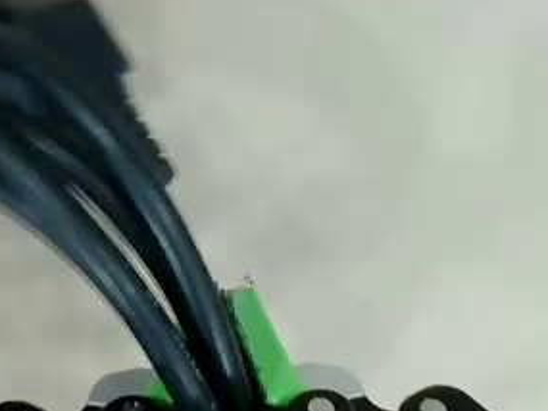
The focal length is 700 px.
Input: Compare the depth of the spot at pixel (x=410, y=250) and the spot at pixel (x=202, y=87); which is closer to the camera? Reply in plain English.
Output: Looks like the spot at pixel (x=202, y=87).
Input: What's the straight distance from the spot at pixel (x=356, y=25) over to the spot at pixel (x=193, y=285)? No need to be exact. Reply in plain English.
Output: That's roughly 4 inches.
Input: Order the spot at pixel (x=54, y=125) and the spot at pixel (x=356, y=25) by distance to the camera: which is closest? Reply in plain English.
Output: The spot at pixel (x=54, y=125) is closer to the camera.
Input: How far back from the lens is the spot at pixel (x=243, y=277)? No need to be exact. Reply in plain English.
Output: It's 8 inches away.
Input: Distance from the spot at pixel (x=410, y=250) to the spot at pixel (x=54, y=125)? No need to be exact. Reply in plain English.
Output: About 5 inches, straight-line.
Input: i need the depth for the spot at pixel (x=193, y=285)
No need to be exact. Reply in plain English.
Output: Looks like 5 inches.
